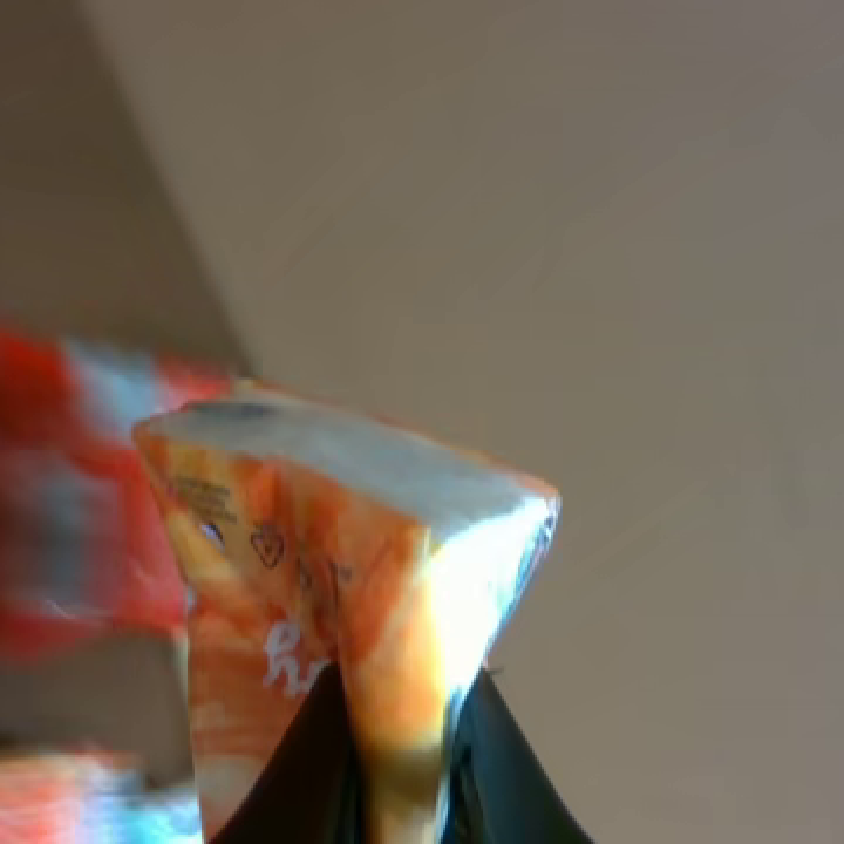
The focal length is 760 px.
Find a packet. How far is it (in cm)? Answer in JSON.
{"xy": [71, 570], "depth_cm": 20.8}
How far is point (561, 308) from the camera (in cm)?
35.5
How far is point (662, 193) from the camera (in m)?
0.347
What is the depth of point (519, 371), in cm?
36.0
